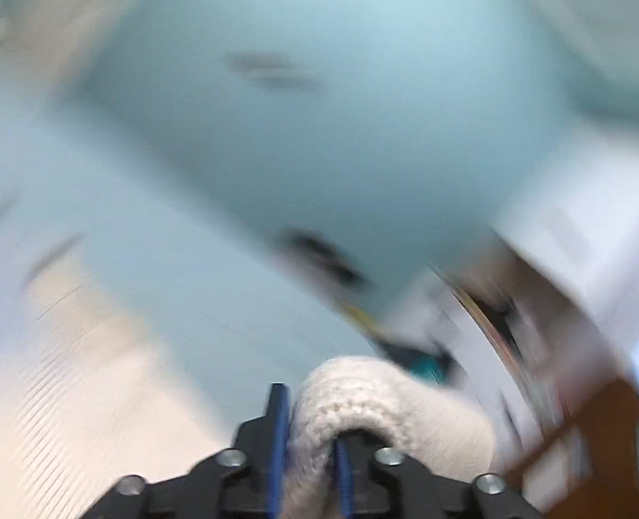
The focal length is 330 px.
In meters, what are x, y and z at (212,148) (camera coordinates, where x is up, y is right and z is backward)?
(0.512, -0.473, -1.371)

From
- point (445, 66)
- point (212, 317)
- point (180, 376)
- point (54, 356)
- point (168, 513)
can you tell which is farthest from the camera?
point (445, 66)

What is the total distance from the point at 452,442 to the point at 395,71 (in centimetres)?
148.9

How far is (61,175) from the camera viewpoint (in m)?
0.281

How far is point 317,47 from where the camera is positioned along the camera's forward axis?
1.214 metres

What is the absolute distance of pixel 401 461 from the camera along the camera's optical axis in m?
0.068

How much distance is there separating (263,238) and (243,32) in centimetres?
99.2

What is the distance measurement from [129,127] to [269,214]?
82.4cm

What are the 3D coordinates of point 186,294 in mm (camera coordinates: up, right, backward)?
(-32, -128, -297)

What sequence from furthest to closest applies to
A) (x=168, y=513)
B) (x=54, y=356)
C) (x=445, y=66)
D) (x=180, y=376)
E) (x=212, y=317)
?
(x=445, y=66), (x=212, y=317), (x=180, y=376), (x=54, y=356), (x=168, y=513)

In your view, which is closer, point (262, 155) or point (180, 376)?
point (180, 376)

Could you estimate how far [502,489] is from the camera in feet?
0.182

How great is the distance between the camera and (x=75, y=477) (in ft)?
0.337

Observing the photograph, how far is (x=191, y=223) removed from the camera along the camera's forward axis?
41.0 centimetres

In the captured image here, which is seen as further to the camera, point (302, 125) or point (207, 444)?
point (302, 125)

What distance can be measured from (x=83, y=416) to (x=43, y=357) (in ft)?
0.150

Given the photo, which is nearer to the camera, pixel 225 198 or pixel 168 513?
pixel 168 513

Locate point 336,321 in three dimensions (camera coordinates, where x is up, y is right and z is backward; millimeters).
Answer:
(-93, 25, -489)

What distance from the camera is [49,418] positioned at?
11.5cm

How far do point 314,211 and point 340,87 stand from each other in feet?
1.935

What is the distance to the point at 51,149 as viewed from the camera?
296 mm

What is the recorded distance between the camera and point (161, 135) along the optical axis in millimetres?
1324

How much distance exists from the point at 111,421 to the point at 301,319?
0.289 metres
